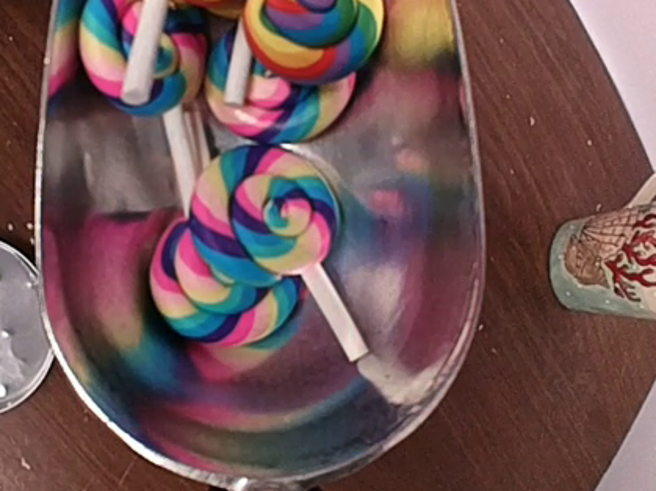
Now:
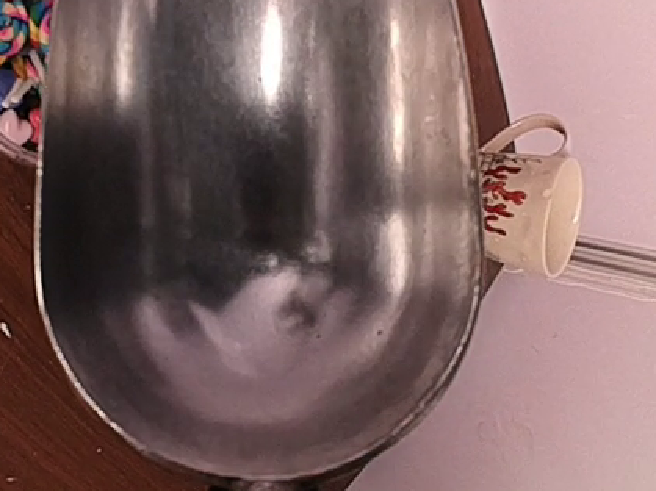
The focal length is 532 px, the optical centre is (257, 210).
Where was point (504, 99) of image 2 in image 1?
[647, 157]
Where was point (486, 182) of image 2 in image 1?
[635, 234]
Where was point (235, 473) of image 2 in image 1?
on the gripper
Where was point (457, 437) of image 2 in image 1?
out of view
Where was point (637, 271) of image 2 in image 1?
out of view
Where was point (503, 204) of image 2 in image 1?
out of view
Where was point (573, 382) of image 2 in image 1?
out of view
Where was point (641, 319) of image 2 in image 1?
out of view
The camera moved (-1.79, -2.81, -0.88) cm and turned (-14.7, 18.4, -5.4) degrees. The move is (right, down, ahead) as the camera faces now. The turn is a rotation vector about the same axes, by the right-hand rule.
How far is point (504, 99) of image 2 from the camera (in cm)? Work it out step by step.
In image 1: (647, 157)
Lens distortion: too large to triangulate
Depth by eye ~ 56.0 cm
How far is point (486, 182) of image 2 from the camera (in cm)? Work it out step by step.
In image 1: (635, 234)
Lens distortion: too large to triangulate
Depth by eye ~ 37.1 cm
